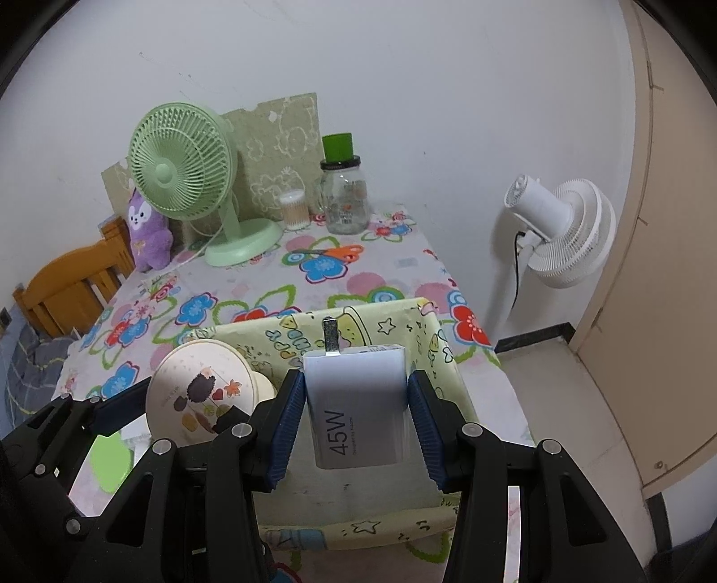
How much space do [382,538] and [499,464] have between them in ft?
0.226

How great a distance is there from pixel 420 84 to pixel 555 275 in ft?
1.681

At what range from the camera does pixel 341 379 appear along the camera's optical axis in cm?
11.6

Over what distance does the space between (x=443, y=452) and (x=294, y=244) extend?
485 mm

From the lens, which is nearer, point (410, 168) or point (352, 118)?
point (352, 118)

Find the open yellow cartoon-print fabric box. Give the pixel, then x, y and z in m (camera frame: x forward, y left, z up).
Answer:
[442, 359], at (0.162, -0.052, -0.032)

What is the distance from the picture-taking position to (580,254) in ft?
1.372

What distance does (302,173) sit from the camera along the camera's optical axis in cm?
55.7

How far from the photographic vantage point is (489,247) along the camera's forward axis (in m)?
0.731

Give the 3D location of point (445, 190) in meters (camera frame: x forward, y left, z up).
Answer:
(0.613, -0.219, 0.288)

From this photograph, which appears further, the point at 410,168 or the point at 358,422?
the point at 410,168

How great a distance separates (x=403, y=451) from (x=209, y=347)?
11.6 cm

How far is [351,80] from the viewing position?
429 millimetres

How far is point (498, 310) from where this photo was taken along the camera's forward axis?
0.903 meters

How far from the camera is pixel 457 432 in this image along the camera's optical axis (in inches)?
2.95

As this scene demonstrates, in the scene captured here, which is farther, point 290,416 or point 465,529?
point 290,416

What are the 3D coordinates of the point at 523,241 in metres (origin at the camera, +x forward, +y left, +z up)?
(0.547, -0.389, 0.155)

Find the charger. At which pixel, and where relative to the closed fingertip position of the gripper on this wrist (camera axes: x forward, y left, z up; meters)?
(359, 399), offset (-0.014, 0.000, -0.003)

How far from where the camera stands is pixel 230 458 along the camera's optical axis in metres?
0.063
